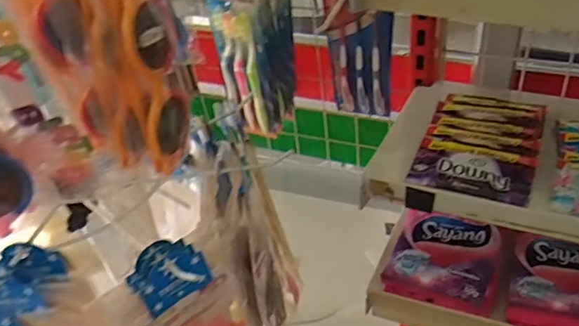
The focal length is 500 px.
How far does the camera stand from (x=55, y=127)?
1.182 feet

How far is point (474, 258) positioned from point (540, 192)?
0.137m

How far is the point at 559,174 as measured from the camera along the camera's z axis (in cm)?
43.7

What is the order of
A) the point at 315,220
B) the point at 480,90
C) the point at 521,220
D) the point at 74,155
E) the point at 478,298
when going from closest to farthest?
the point at 74,155 → the point at 521,220 → the point at 478,298 → the point at 480,90 → the point at 315,220

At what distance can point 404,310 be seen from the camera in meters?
0.553

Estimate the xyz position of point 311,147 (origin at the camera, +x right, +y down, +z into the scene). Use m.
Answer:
(0.044, -0.026, 0.907)

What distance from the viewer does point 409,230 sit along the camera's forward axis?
0.597m

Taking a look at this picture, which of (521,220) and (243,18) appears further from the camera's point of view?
(243,18)

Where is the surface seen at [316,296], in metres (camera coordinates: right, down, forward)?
(0.069, 0.312, 1.168)

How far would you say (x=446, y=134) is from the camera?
508mm

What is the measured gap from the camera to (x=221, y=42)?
67.9 cm

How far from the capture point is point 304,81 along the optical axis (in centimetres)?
83.2

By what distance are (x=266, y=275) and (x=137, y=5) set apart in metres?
0.301

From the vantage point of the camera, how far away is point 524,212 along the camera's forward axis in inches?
16.28

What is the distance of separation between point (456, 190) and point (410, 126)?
17.7 cm

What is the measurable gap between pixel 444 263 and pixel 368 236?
578 mm

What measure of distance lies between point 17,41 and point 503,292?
48.5 cm

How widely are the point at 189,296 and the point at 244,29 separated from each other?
0.359 m

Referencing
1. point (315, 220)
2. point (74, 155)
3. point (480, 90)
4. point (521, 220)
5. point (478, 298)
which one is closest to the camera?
point (74, 155)

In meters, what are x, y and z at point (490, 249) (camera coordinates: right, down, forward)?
(0.234, 0.100, 0.549)

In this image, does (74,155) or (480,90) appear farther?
(480,90)

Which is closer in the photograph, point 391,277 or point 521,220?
point 521,220

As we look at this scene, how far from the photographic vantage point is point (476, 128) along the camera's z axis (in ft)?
1.670
